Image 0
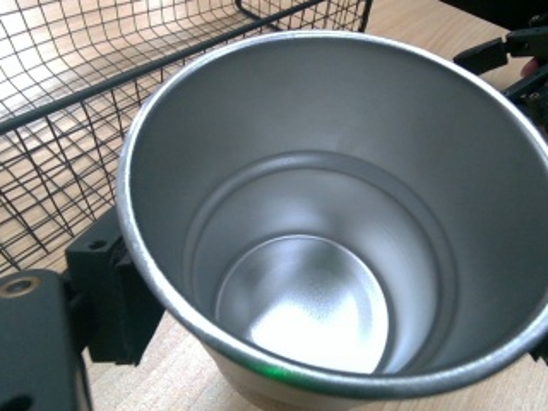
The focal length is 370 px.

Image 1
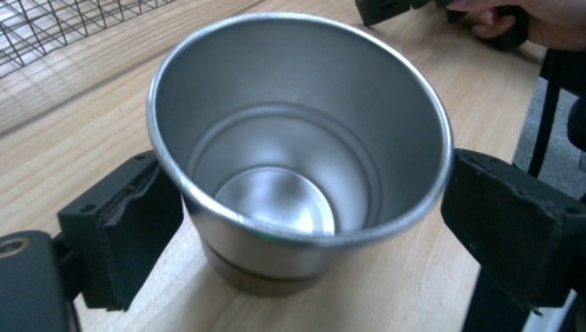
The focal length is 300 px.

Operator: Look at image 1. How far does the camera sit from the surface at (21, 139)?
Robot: Around 0.150 m
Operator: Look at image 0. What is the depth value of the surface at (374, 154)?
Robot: Around 0.105 m
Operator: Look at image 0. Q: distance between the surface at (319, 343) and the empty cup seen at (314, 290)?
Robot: Around 0.017 m
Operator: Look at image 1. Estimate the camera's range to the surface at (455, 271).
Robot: Around 0.149 m
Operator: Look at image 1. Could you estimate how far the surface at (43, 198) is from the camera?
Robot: Around 0.136 m
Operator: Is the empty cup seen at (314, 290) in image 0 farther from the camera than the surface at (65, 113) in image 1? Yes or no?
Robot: No
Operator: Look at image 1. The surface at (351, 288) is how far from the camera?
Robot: Around 0.137 m
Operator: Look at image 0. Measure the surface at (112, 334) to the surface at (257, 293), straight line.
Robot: Around 0.050 m
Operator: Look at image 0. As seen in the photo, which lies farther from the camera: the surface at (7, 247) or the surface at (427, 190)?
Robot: The surface at (7, 247)
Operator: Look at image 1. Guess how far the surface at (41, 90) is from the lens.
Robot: Around 0.168 m
